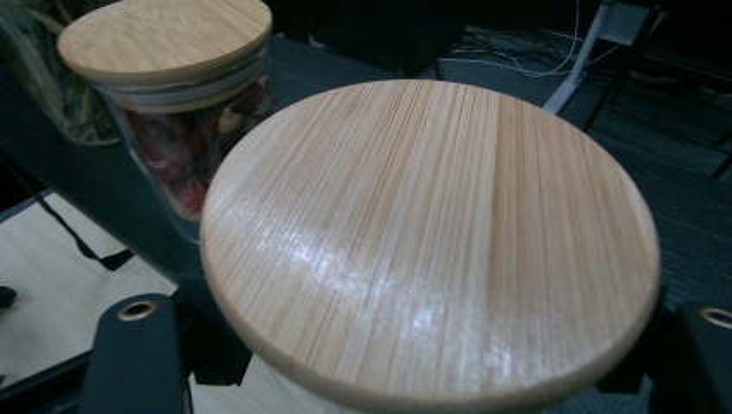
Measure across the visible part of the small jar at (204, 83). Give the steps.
True span ~ 6.2 cm
Edge pixels: (125, 138), (267, 41)
Span in the image = sqrt((267 - 125)**2 + (138 - 41)**2) = 172 px
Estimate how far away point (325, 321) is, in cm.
6.0
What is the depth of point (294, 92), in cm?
25.6
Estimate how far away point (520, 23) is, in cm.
203.6
